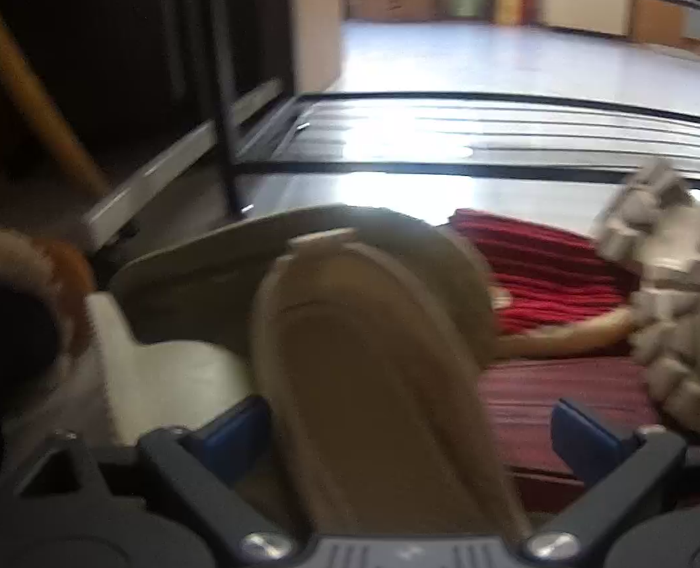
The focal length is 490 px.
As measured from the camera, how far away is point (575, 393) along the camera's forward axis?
0.235m

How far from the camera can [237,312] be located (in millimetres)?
273

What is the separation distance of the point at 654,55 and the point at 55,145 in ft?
7.936

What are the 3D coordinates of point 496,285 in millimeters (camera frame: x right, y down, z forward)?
(100, 1, 327)

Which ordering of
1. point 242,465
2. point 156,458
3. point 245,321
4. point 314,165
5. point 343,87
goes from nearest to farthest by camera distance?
1. point 156,458
2. point 242,465
3. point 245,321
4. point 314,165
5. point 343,87

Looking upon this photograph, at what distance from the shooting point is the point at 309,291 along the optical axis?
16.2 cm

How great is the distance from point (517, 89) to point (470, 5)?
83.73 inches

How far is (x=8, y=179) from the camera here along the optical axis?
0.760m

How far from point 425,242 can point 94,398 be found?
0.253 m

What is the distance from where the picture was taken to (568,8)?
223.3cm

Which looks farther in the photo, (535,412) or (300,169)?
(300,169)

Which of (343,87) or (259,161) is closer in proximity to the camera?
(259,161)

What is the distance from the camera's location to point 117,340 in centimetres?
20.8

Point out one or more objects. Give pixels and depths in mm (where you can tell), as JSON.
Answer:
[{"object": "wooden leg", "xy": [22, 69], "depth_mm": 365}, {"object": "red mat", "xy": [543, 274], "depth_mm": 335}, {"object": "tan shoe", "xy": [378, 386]}]

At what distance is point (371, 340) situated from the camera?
6.51 inches

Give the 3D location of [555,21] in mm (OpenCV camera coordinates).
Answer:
(1123, -1500, 2304)

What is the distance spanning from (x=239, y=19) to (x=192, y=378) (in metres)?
0.670

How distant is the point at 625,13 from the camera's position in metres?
2.133
